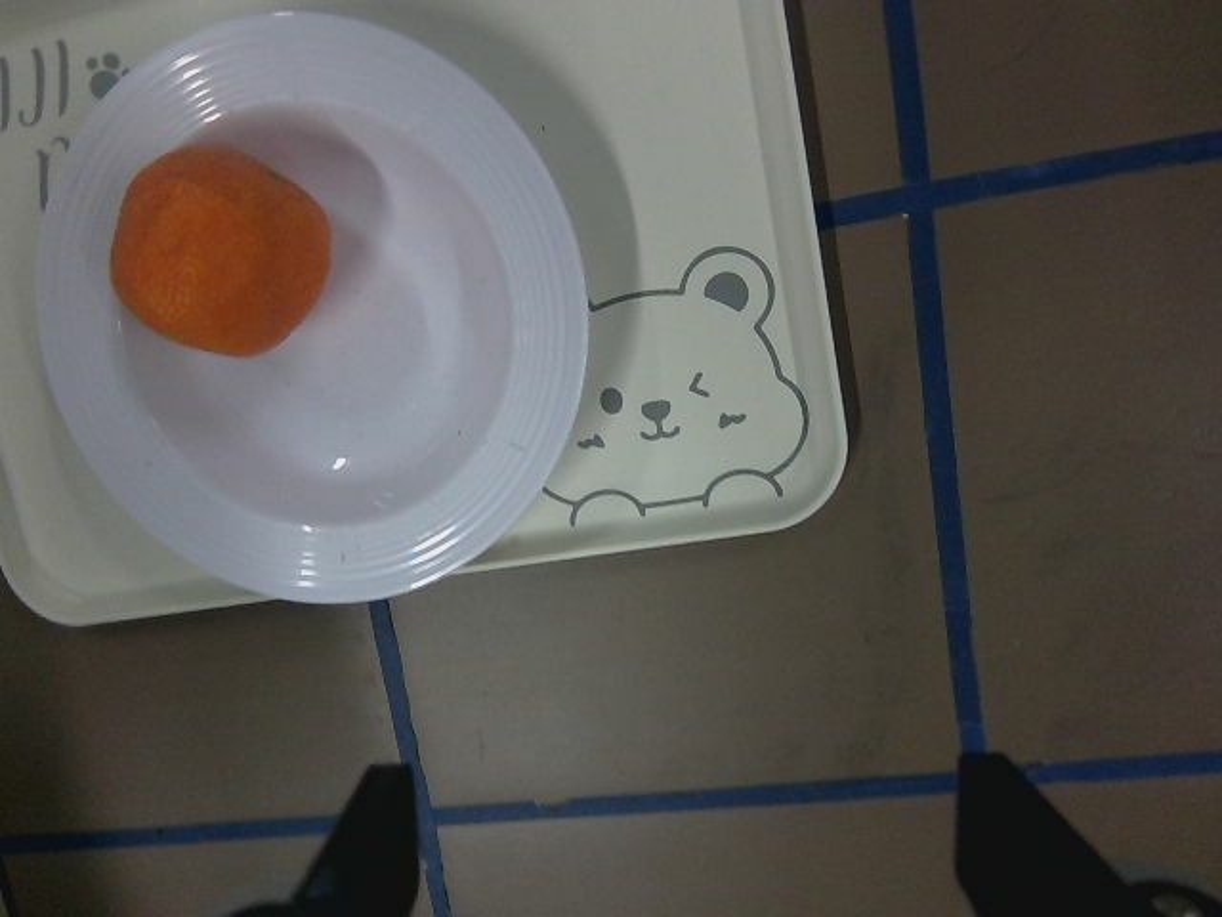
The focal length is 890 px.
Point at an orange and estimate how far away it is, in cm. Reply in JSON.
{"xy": [222, 247], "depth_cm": 30.6}
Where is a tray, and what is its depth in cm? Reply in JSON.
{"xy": [663, 125], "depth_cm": 33.4}
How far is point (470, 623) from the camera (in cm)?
38.5
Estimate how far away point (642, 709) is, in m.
0.381
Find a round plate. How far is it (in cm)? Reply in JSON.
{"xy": [340, 467], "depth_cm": 38.0}
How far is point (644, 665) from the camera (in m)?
0.377
